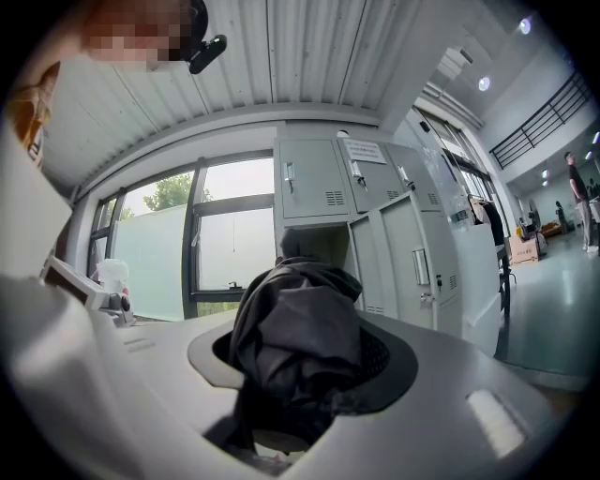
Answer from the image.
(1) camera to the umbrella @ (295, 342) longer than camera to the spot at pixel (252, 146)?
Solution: nope
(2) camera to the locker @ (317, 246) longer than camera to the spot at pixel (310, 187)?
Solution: yep
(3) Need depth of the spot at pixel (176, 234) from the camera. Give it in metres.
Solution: 1.187 m
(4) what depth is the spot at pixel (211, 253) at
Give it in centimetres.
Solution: 117.9 cm
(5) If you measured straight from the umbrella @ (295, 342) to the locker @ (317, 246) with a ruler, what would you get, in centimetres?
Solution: 84.7 cm
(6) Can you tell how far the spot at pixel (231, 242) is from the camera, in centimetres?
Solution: 120.9 cm
